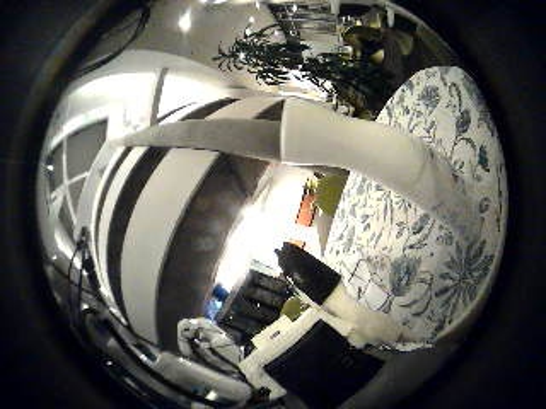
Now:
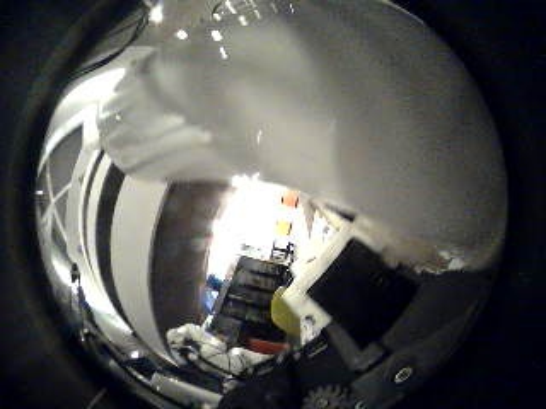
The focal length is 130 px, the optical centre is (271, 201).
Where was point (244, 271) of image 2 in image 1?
[252, 285]
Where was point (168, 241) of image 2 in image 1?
[184, 243]
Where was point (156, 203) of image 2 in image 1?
[179, 206]
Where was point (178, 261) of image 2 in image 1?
[190, 265]
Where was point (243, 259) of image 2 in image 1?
[252, 273]
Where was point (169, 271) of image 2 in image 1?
[180, 273]
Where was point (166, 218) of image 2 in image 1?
[187, 221]
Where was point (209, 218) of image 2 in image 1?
[225, 229]
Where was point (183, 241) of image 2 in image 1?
[198, 246]
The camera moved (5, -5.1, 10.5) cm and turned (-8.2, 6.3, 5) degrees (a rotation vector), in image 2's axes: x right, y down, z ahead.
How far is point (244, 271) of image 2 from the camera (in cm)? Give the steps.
Match in image 1: (252, 285)
Lens distortion: too large to triangulate
Depth ≈ 356.0 cm
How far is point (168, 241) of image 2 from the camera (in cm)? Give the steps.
Match in image 1: (184, 243)
Lens distortion: too large to triangulate
Depth ≈ 155.2 cm
